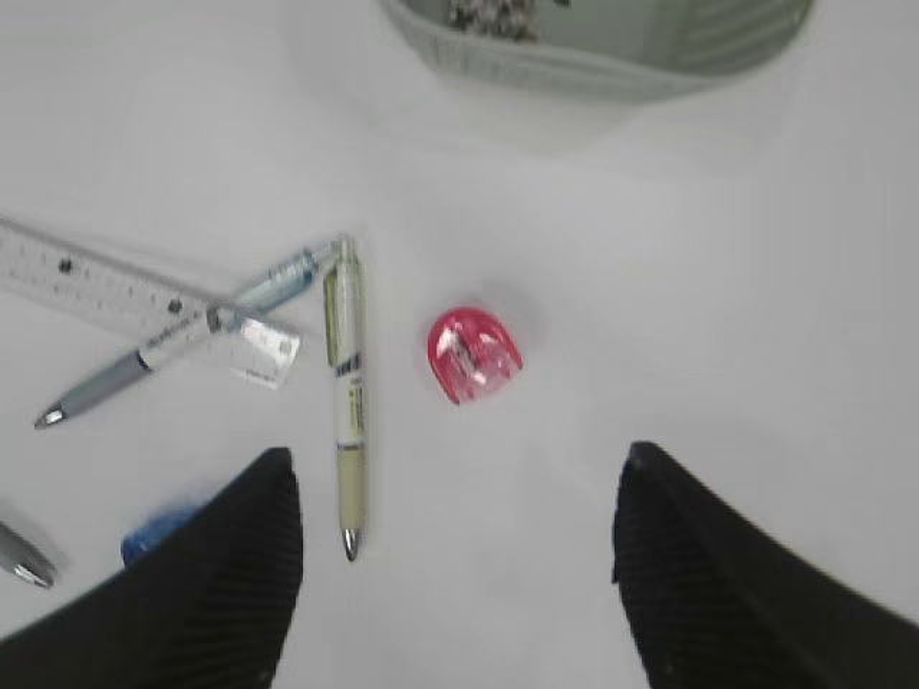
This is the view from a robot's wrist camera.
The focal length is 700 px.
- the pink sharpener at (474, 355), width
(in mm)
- 37 millimetres.
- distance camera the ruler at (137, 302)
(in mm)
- 306 millimetres.
